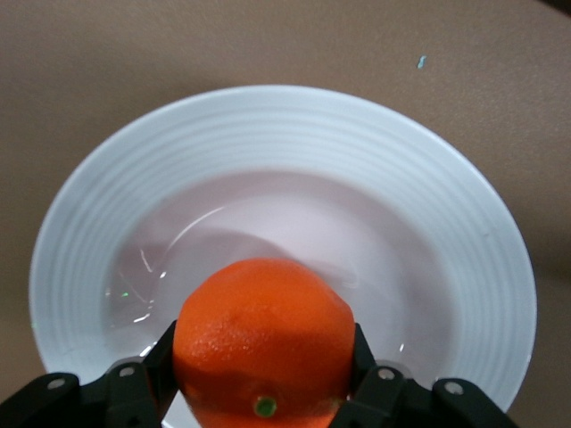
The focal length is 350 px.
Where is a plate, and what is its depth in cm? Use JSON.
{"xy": [294, 152], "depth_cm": 14.4}
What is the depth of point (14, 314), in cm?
18.9
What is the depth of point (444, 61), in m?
0.141
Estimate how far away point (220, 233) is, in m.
0.162
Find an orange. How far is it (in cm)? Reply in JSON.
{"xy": [264, 339], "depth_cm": 11.1}
